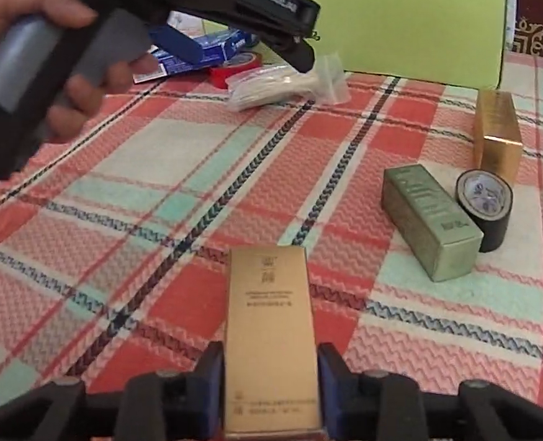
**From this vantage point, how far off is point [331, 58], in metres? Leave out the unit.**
0.370

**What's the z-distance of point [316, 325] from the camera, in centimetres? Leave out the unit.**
18.1

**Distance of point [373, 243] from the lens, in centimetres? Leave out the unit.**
21.6

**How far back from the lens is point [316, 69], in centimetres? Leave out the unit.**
34.9

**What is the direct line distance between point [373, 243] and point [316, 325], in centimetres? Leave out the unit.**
5.6

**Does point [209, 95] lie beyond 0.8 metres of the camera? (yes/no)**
no

